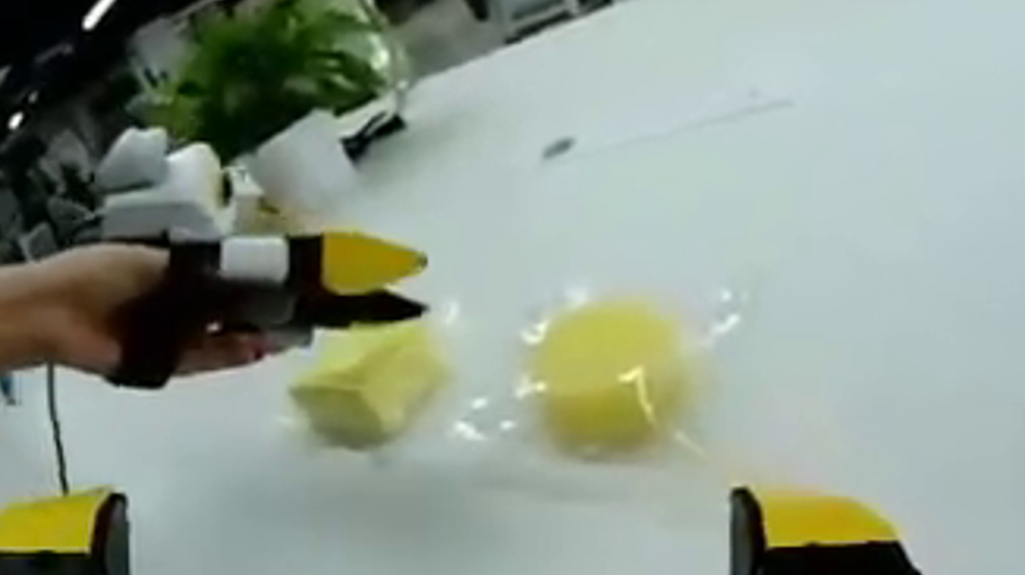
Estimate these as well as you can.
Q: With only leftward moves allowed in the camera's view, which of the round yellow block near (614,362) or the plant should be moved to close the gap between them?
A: The round yellow block
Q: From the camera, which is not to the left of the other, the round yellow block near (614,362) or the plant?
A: The round yellow block
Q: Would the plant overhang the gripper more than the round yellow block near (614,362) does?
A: Yes
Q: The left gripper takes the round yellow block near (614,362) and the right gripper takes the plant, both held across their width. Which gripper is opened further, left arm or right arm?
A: Right arm
